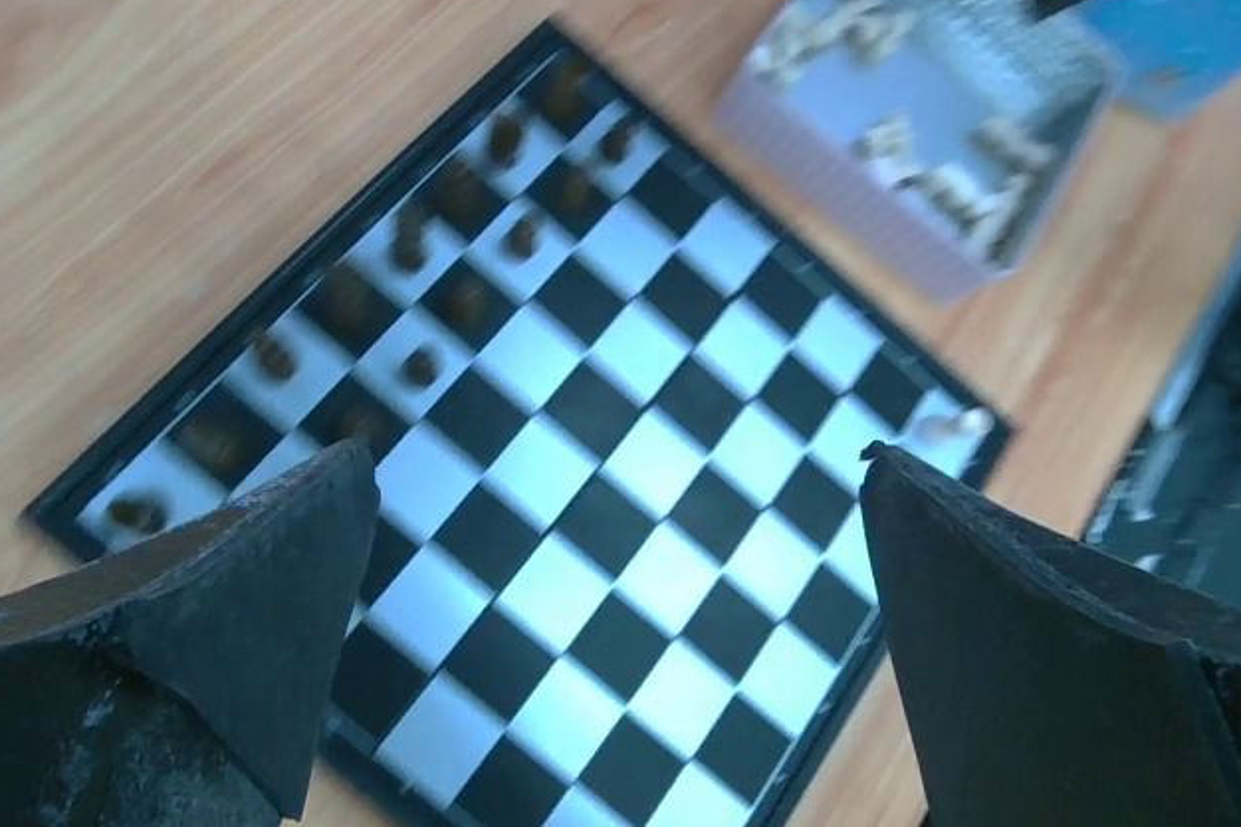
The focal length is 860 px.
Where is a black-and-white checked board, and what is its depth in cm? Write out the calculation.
Location: (613, 649)
Edges: (285, 264), (826, 742)
Size in pixels = √((826 - 285)² + (742 - 264)²) = 722 px
Actual size ≈ 31.3 cm
Distance = focal length · actual size / size in pixels = 860 · 31.3 / 722 = 37.3 cm
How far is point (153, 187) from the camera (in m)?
0.372
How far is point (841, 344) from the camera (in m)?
0.423
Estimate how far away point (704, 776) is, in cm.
35.9
